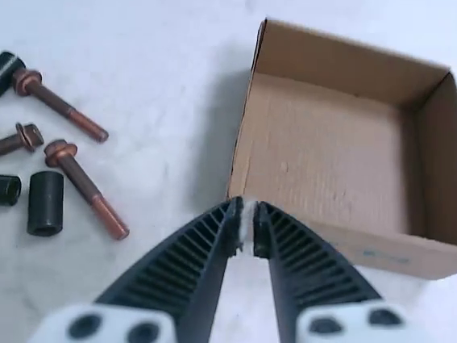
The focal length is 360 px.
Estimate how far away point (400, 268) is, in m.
0.241
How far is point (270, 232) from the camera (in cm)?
11.8
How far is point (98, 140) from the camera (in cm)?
23.8
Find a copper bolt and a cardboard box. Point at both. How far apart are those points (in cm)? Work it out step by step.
Copper bolt: at (60, 152), depth ≈ 22.1 cm
Cardboard box: at (351, 141), depth ≈ 29.8 cm
Difference in the image plane ≈ 19.6 cm
Depth difference = 29.8 − 22.1 = 7.7 cm
Straight-line distance = √(difference in the image plane² + depth difference²) = √(19.6² + 7.7²) = 21.1 cm
